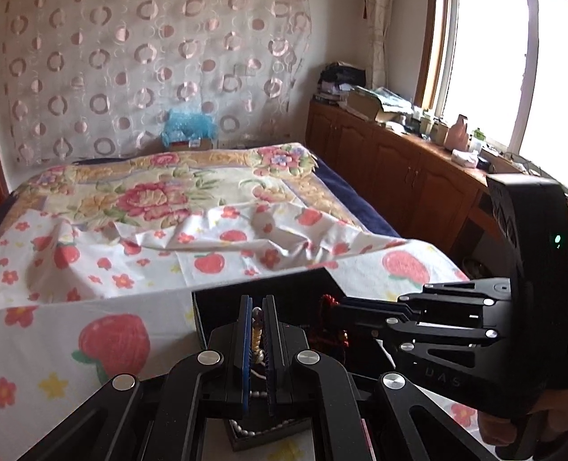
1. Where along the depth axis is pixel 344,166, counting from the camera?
That's 190.7 cm.
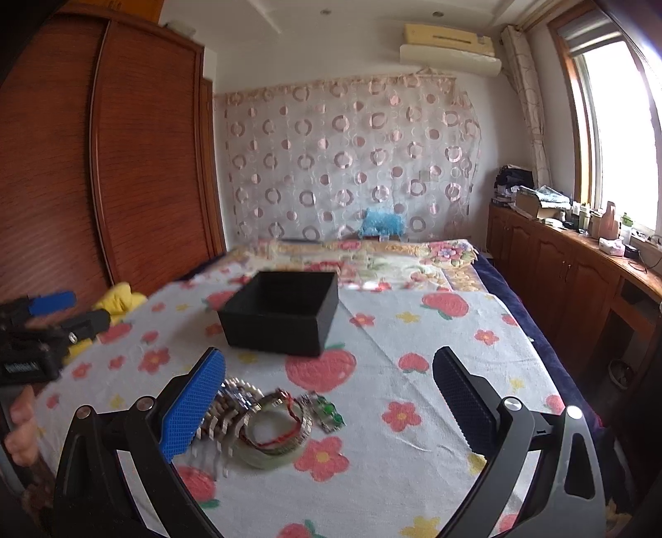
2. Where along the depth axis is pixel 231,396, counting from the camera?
That's 22.2 cm.
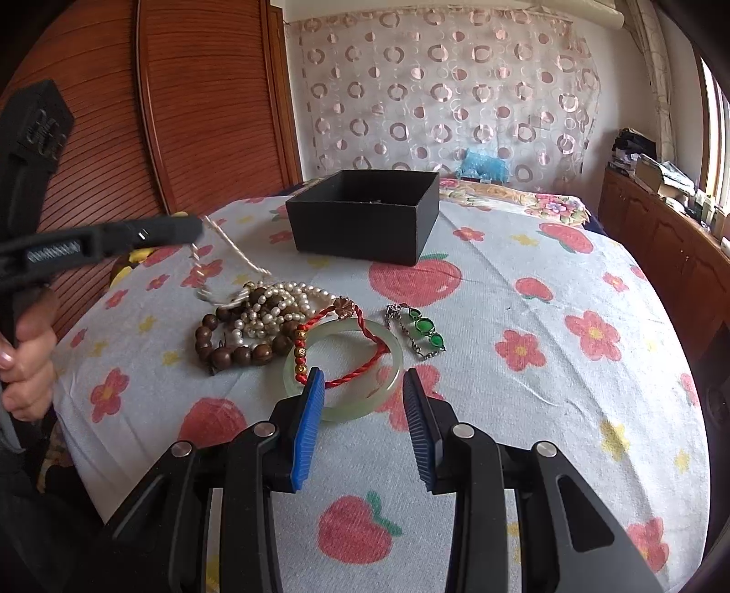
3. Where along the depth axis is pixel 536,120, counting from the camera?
That's 134.9 cm.
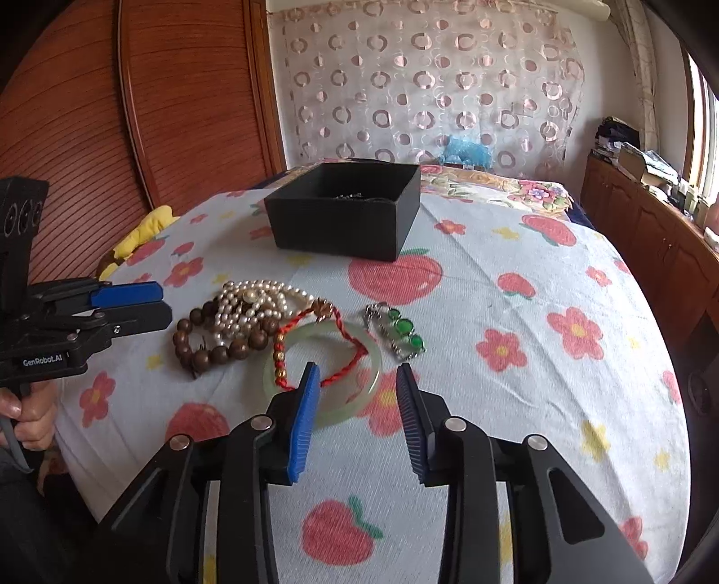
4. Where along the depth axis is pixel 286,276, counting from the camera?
That's 24.1 cm.
